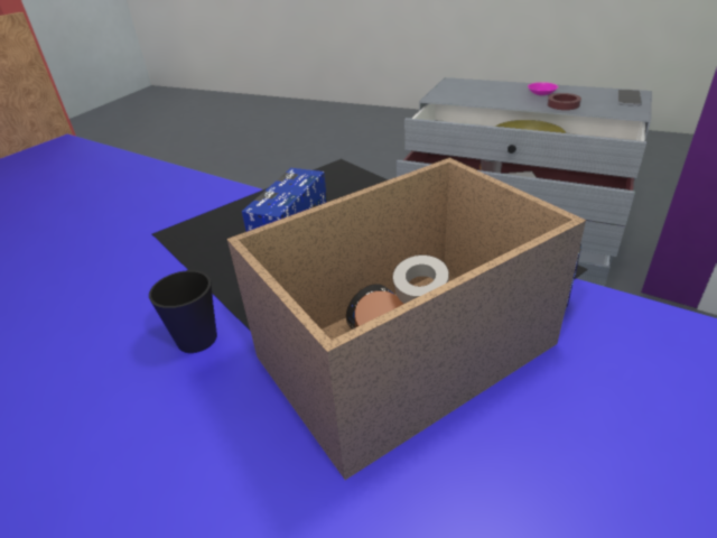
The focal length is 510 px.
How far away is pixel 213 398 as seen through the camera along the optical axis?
1.875 ft

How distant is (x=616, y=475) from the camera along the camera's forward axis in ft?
1.534

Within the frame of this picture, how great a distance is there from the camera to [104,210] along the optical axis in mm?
959

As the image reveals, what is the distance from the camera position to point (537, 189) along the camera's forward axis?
155.3cm

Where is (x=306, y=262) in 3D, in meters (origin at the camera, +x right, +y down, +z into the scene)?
(-0.059, -0.007, 0.581)

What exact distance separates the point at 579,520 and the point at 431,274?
0.261 meters

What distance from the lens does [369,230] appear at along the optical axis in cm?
61.2

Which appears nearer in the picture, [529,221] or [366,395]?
[366,395]

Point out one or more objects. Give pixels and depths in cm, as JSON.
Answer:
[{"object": "cup", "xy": [188, 317], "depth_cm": 59.0}]

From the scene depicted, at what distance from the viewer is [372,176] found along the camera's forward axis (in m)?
1.001

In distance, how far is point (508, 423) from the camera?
52.1 centimetres

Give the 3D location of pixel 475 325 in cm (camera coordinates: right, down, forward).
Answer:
(11.1, 5.3, 48.1)

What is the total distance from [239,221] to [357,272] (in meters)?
0.340

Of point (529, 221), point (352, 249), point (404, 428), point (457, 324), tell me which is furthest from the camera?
point (352, 249)

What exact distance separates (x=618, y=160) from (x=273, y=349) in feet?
4.385

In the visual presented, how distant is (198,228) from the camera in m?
0.880

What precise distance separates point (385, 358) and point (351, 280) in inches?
8.71

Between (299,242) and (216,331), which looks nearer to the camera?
(299,242)
